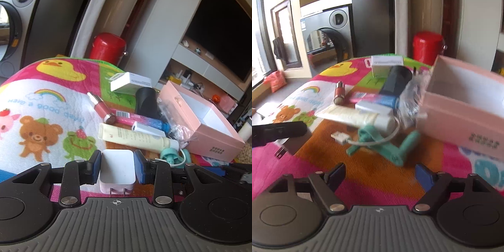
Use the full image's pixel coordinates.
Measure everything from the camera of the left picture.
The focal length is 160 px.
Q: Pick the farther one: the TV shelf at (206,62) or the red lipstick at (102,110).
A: TV shelf
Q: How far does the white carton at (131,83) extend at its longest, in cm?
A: 9.7
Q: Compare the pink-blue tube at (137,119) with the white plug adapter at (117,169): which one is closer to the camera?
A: white plug adapter
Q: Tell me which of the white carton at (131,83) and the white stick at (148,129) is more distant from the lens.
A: white carton
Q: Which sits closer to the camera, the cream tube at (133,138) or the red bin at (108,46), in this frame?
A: cream tube
